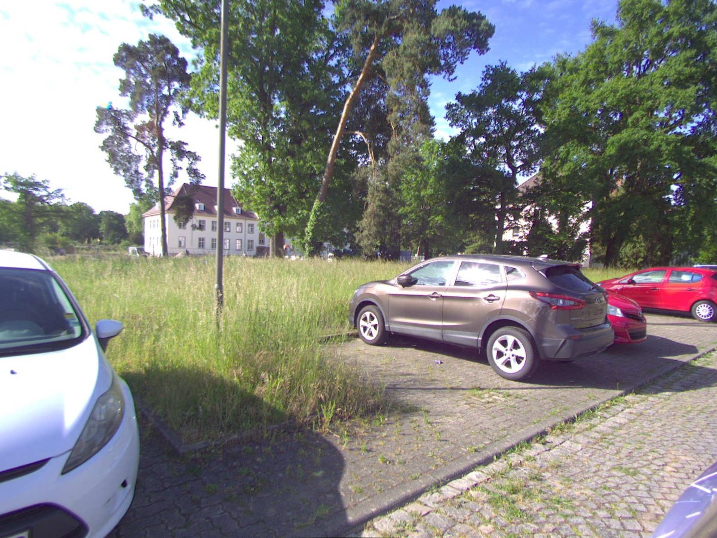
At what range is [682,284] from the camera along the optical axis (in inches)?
519

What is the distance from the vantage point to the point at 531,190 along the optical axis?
36433 mm

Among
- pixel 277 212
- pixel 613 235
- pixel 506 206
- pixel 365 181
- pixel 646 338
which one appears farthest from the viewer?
pixel 613 235

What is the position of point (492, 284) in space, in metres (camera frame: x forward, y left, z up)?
(6.15, -1.83, -0.19)

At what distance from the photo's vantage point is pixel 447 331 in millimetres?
6576

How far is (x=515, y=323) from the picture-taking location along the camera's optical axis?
19.4ft

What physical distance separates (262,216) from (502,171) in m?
18.4

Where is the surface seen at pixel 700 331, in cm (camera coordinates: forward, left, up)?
(1032, -776, -137)

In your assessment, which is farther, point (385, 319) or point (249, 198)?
point (249, 198)

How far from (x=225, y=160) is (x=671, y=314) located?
45.1ft

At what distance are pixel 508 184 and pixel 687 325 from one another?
2375 centimetres

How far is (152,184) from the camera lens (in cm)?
4442

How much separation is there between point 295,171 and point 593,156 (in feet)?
97.6

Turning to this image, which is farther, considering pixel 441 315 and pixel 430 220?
pixel 430 220

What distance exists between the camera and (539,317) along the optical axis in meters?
5.65

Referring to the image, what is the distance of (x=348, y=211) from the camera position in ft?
106

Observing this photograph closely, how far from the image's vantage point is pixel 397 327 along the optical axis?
737 centimetres

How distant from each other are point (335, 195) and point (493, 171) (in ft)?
37.7

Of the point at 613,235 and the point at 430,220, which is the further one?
the point at 430,220

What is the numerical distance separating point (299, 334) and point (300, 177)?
2579 centimetres

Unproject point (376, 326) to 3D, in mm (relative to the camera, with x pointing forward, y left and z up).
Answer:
(7839, -313, -973)

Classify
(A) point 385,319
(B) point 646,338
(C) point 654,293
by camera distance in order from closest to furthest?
(A) point 385,319 < (B) point 646,338 < (C) point 654,293

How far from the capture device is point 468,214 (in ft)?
126
